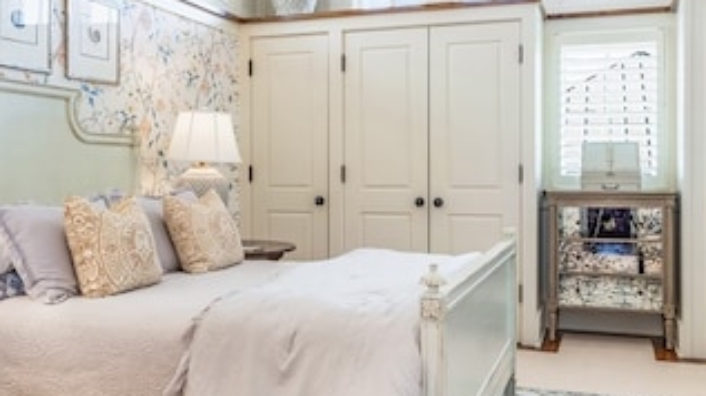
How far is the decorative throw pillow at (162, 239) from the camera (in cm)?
308.8
